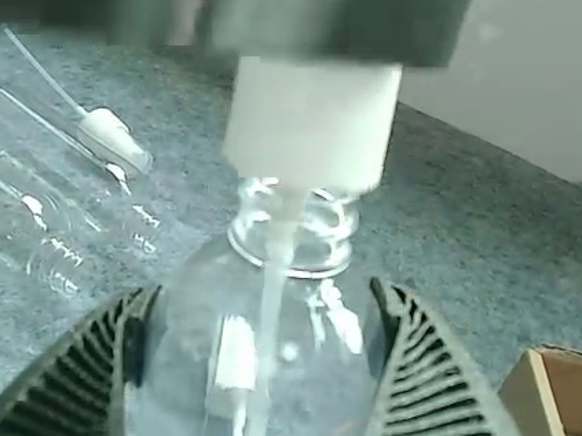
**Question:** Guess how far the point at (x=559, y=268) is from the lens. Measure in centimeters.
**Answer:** about 36.4 centimeters

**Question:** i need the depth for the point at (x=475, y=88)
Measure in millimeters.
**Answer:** about 448 millimeters

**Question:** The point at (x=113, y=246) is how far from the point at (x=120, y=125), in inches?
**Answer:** about 3.0 inches

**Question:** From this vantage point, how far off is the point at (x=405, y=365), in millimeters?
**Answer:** about 99 millimeters

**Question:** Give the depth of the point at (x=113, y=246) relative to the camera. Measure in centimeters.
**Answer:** about 28.6 centimeters

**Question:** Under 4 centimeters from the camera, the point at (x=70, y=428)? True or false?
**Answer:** false

